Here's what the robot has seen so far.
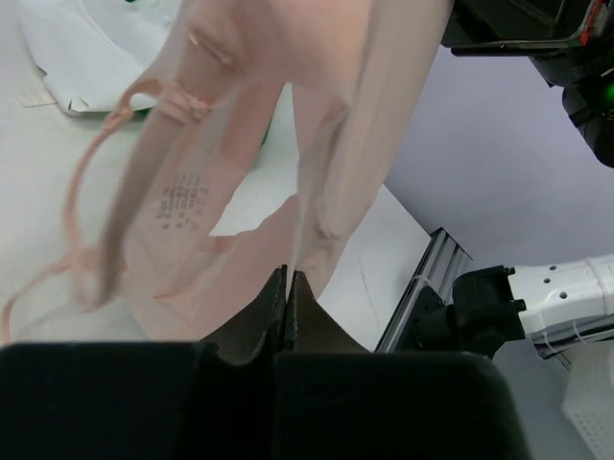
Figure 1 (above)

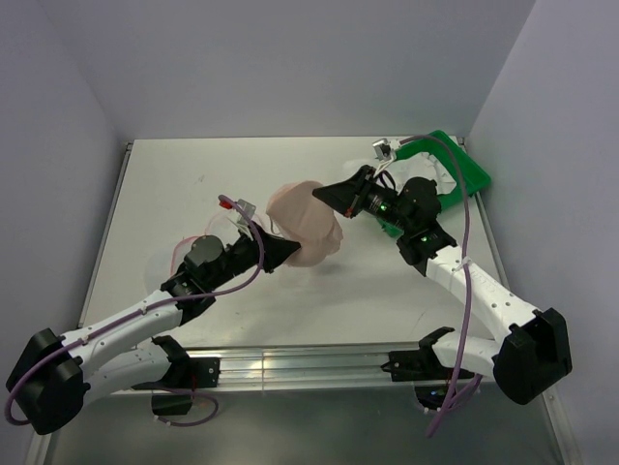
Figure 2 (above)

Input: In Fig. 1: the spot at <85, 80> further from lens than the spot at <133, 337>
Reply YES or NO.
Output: YES
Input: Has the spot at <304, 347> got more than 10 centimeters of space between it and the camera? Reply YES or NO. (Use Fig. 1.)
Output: NO
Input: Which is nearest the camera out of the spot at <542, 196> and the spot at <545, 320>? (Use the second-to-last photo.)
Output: the spot at <545, 320>
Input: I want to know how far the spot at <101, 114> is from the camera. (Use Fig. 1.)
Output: about 41.4 centimeters
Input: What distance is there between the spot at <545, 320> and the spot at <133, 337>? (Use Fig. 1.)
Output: about 41.5 centimeters
